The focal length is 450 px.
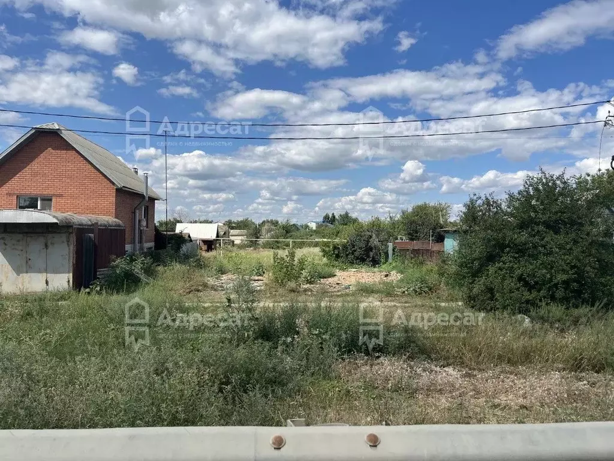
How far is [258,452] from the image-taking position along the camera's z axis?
2463 millimetres

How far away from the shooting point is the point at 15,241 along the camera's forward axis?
11672 mm

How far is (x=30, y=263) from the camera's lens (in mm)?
11703

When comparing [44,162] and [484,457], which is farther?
[44,162]

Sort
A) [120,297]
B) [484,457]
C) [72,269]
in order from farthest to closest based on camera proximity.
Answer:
[72,269], [120,297], [484,457]

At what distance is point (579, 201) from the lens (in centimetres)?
915

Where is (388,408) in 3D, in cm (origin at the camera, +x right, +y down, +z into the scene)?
(77, 169, 428)

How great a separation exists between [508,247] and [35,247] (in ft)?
37.9

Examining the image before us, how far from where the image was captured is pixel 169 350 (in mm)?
4801

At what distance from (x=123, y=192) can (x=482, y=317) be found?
14740 millimetres

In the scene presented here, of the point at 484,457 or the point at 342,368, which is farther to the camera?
the point at 342,368

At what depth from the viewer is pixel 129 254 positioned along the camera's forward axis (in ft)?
55.4

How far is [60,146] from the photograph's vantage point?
1678 centimetres

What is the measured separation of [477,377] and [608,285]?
197 inches

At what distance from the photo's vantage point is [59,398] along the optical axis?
3.87m

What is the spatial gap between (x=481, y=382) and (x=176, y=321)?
14.6 feet

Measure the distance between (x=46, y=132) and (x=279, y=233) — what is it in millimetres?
28323

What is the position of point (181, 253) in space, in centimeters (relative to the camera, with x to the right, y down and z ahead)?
(-570, 105, 2047)

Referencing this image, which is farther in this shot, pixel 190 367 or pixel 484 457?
pixel 190 367

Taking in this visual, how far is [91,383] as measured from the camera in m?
4.16

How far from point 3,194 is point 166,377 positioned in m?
16.3

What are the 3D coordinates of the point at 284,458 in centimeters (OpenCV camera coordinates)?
(-12, 124, 245)

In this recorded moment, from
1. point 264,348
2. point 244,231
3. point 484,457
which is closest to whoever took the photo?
point 484,457
